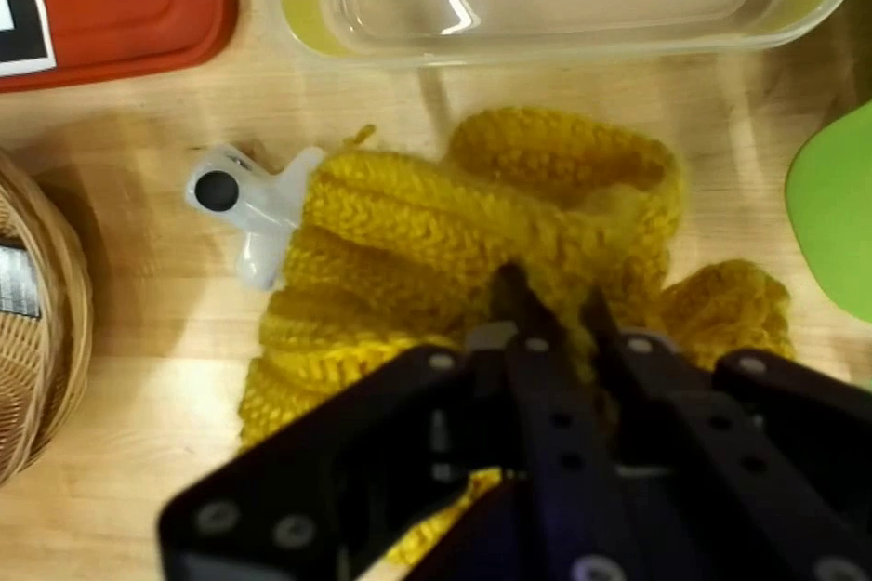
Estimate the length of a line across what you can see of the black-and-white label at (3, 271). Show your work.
Actual size ~ 4.4 cm
Edge pixels: (1, 239), (6, 313)
Size in pixels = sqrt((6 - 1)**2 + (313 - 239)**2) = 74 px
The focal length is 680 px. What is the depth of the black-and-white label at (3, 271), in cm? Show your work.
Distance = focal length * actual size / size in pixels = 680 * 4.4 / 74 = 40.4 cm
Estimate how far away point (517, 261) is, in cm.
16.4
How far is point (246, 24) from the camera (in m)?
0.375
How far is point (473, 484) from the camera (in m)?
0.131
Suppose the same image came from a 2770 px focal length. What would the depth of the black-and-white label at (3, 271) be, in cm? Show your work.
Distance = focal length * actual size / size in pixels = 2770 * 4.4 / 74 = 164.7 cm
